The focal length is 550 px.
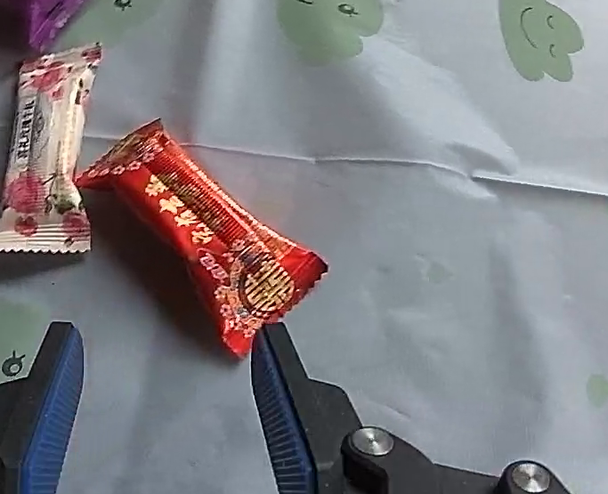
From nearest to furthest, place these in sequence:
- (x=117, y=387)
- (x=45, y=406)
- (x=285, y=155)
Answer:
(x=45, y=406), (x=117, y=387), (x=285, y=155)

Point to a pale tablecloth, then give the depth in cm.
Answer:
[445, 102], 19.8 cm

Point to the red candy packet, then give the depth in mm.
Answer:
(209,233), 156 mm

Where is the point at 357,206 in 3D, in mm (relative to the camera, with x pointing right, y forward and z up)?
(18, 180, 13)

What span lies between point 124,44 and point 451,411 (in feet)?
0.581

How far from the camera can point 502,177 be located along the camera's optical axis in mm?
190

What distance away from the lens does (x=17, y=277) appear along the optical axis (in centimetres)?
15.8

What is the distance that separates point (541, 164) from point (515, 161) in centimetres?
1.2

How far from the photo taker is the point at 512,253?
0.591 feet

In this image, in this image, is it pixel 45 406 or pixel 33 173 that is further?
pixel 33 173

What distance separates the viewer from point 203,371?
0.510 ft

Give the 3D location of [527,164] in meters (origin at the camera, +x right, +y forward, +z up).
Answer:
(0.086, 0.193, 0.028)

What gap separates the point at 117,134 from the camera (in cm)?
17.9

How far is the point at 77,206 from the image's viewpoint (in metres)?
0.160

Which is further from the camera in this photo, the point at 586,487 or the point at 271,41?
the point at 271,41

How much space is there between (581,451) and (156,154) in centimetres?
17.2

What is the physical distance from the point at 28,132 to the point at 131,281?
62 millimetres

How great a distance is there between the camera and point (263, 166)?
18.1cm

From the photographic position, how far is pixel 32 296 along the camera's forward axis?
6.15 inches
